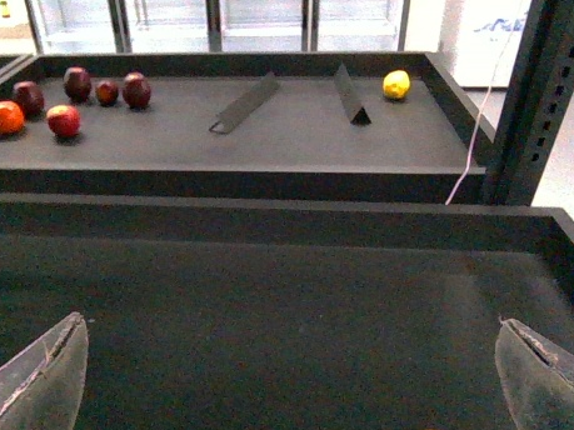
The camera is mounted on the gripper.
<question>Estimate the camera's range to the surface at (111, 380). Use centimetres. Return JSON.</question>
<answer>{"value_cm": 57}</answer>
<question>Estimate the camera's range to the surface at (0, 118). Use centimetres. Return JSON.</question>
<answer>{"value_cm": 113}</answer>
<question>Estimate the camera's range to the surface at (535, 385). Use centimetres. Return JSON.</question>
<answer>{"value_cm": 9}</answer>
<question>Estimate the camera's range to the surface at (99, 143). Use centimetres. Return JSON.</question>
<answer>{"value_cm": 112}</answer>
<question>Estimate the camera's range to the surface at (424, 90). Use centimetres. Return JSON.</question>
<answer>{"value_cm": 144}</answer>
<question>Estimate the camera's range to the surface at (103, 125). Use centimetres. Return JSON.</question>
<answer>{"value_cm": 120}</answer>
